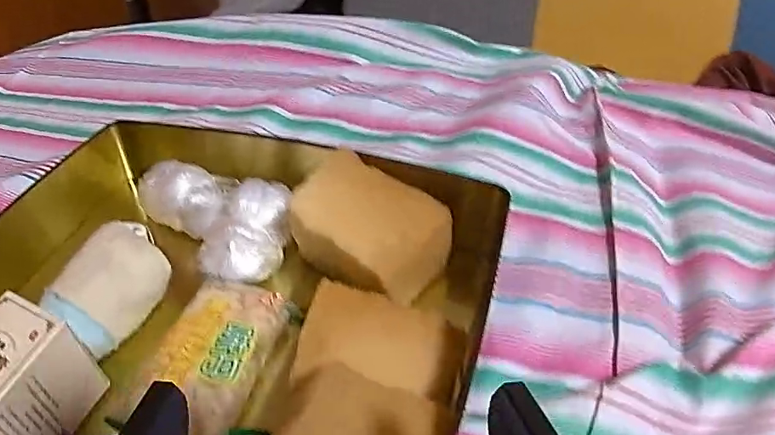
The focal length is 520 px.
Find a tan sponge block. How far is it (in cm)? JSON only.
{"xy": [369, 230], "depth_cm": 25.2}
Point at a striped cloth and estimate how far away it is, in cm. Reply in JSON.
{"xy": [737, 296], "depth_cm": 25.0}
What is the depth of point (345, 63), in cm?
46.7
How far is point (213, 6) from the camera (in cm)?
135.6
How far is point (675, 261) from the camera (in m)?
0.290
